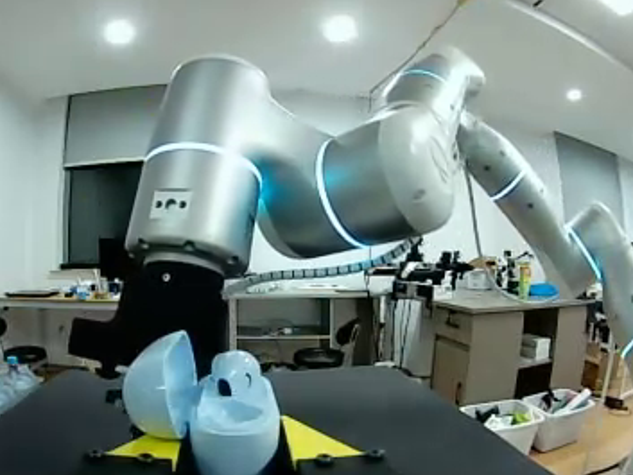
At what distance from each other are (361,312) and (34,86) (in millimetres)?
3230

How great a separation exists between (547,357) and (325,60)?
2528 mm

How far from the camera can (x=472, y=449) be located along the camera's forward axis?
0.376 m

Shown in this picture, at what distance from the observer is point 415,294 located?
7.409 ft

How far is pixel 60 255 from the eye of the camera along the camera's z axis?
2597mm

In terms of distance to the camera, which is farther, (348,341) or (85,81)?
(85,81)

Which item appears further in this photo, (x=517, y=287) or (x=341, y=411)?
(x=517, y=287)

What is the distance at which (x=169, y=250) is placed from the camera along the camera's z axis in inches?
9.44

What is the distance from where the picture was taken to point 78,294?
2064 millimetres

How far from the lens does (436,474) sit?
32.7cm

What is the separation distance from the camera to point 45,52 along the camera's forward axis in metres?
1.903

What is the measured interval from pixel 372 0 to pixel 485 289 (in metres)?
2.081

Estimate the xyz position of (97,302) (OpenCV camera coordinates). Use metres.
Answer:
(-1.334, 0.384, 2.015)

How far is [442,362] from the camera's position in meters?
1.936

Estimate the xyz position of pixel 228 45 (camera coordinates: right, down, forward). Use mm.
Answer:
(-547, -1372, 2380)

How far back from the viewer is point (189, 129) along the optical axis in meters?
0.265

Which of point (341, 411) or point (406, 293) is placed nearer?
point (341, 411)

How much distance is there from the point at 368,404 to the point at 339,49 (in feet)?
8.459

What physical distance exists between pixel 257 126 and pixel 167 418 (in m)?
0.250

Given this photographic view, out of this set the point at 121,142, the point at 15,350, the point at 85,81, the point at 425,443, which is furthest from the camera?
the point at 121,142

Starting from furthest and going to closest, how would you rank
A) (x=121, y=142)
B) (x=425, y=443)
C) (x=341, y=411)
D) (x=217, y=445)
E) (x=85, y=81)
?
1. (x=121, y=142)
2. (x=85, y=81)
3. (x=341, y=411)
4. (x=425, y=443)
5. (x=217, y=445)

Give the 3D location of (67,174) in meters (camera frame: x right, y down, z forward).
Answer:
(-2.131, -0.613, 2.753)

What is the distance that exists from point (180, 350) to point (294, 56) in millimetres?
2888
